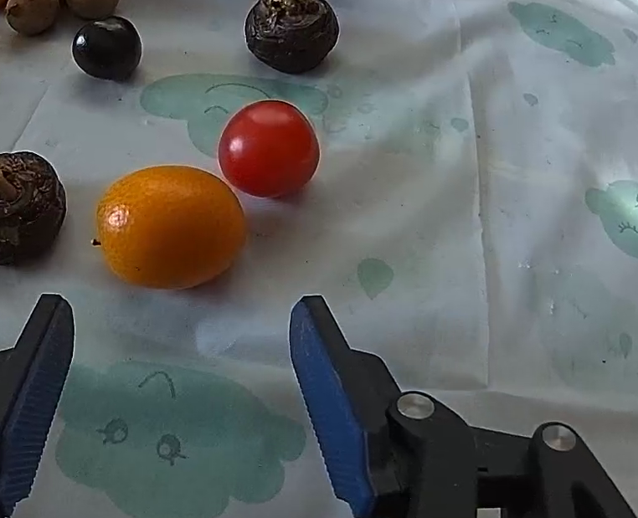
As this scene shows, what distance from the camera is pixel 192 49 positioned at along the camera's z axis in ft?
0.647

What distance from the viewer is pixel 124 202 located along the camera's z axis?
126 mm

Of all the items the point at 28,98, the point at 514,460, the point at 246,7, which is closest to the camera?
the point at 514,460

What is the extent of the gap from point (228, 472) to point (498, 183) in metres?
0.135

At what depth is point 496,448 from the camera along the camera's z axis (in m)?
0.083

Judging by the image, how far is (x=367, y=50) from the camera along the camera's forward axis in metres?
0.212

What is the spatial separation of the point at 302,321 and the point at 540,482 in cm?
6.4

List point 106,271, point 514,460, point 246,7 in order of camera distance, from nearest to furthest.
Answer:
point 514,460, point 106,271, point 246,7

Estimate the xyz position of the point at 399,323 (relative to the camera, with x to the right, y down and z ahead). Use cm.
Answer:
(2.5, 1.9, 15.3)

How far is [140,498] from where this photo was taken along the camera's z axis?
0.388 ft

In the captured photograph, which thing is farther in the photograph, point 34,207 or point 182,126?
point 182,126

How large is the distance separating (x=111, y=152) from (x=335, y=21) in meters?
0.103

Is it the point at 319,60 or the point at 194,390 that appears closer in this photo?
the point at 194,390

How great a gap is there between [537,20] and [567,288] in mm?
165

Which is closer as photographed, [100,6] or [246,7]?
[100,6]

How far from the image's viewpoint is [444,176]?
0.601 ft

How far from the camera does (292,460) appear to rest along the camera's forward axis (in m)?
0.130

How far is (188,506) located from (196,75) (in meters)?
0.156

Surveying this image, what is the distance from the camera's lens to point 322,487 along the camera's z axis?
0.420ft

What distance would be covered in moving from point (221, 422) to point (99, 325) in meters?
0.045

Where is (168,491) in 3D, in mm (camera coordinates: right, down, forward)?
(-35, 62, 121)

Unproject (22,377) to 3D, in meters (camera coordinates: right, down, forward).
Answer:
(-0.050, 0.023, 0.078)

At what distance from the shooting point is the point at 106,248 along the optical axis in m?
0.130
